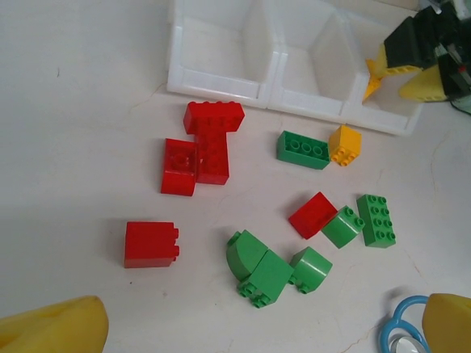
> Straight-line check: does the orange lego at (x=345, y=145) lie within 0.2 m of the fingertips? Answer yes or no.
no
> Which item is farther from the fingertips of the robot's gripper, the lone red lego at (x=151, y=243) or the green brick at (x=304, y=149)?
green brick
